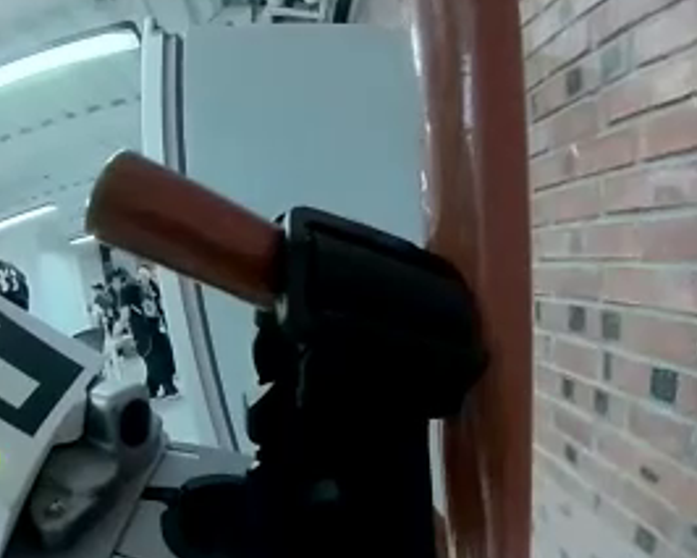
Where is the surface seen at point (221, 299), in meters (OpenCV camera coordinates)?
(-0.205, 0.028, 0.671)

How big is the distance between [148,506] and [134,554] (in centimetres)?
2.4

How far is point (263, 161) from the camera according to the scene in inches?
26.73

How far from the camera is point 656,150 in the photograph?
14.72 inches

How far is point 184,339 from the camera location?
2.211ft

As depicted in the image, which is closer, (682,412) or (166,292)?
(682,412)

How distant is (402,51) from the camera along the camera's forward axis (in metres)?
0.711

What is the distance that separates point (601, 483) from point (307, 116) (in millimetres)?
756

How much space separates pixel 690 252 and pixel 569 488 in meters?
0.459

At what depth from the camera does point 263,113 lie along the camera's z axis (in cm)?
67.9

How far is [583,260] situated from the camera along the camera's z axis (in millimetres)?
515

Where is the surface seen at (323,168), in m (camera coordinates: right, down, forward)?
(-0.043, -0.180, 0.692)

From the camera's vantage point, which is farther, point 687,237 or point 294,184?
point 294,184

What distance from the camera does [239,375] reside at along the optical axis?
67.3 cm

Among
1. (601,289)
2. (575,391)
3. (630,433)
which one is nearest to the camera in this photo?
(630,433)

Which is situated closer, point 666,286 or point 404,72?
point 666,286

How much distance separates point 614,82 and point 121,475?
60.1cm

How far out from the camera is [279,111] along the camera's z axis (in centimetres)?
68.3

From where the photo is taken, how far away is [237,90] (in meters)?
0.674

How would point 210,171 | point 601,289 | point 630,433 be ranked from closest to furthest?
point 630,433 → point 601,289 → point 210,171

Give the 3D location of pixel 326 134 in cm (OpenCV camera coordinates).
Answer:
(-4.2, -23.7, 69.3)

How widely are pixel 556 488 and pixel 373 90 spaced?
0.790 m

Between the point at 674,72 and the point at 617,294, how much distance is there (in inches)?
10.91
